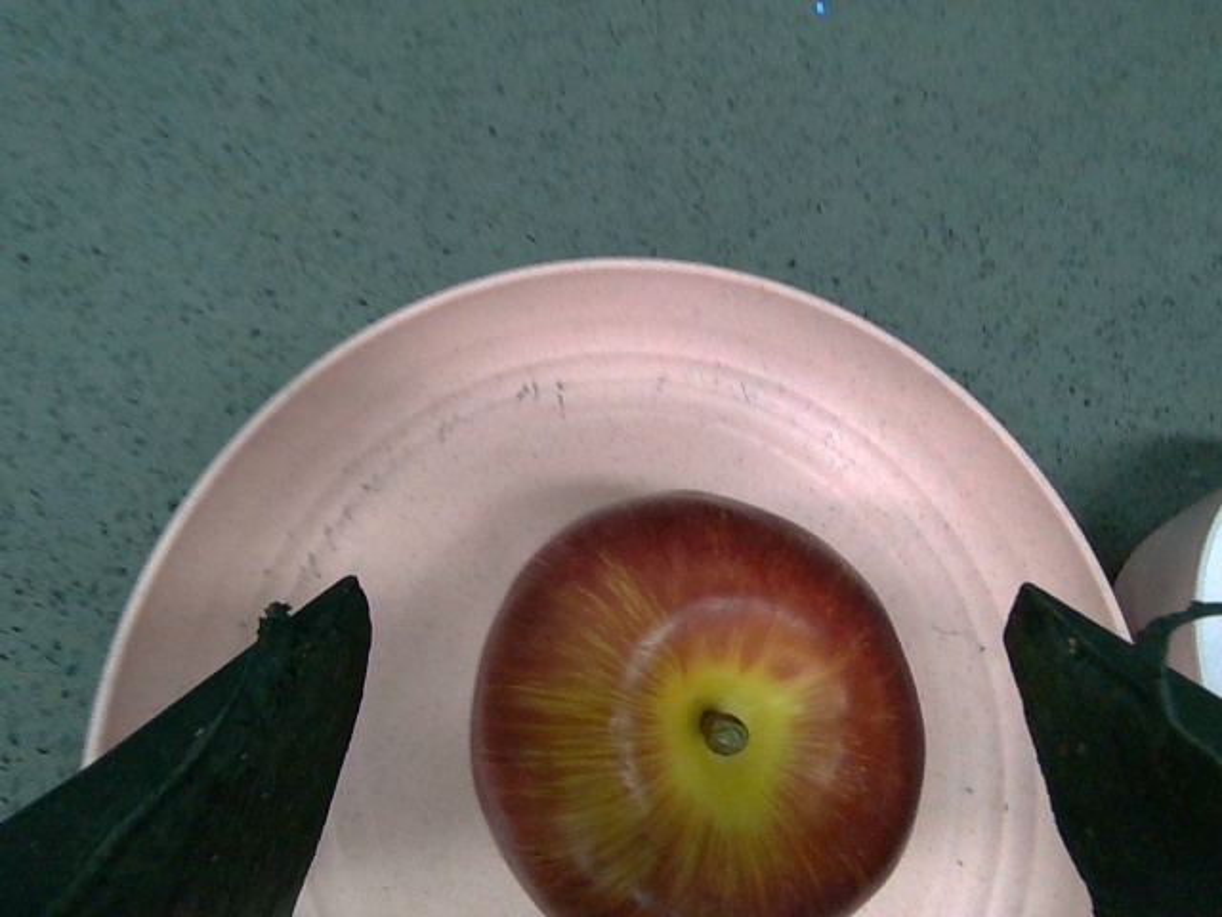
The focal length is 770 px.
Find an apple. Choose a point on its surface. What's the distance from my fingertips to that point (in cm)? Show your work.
Where the fingertips would meet: pixel (686, 608), depth ≈ 10.2 cm
Apple: pixel (697, 730), depth ≈ 11.0 cm
Ahead = object depth - fingertip depth = 11.0 - 10.2 = 0.8 cm
Right of the fingertips ≈ 0.3 cm
Down from the fingertips ≈ 1.9 cm
Distance = √(ahead² + right² + down²) = √(0.8² + 0.3² + 1.9²) = 2.1 cm
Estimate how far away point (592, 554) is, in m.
0.12
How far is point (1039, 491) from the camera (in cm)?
18.7
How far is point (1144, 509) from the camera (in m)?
0.22
